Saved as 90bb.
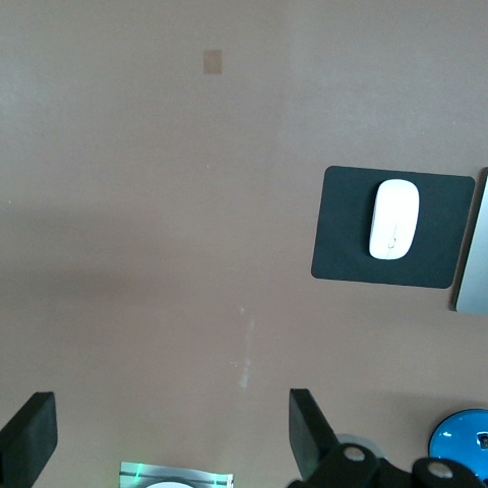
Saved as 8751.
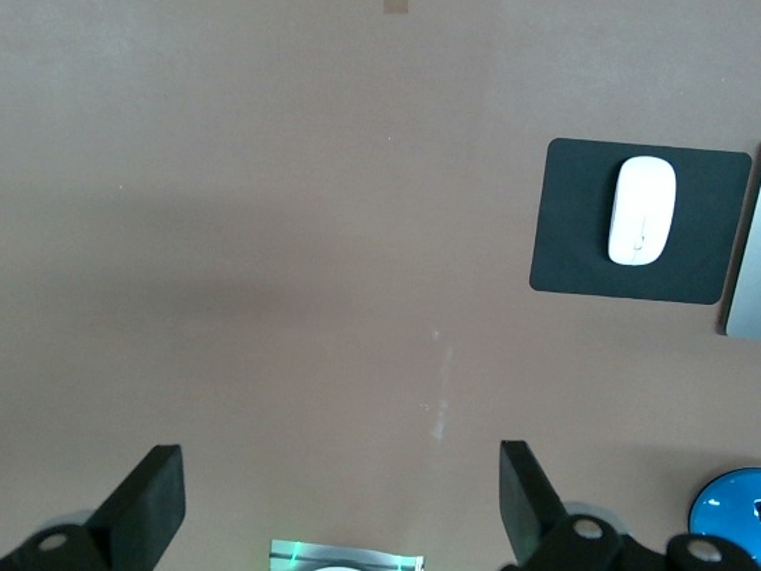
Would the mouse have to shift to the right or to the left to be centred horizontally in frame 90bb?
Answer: Left
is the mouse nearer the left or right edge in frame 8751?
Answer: Right
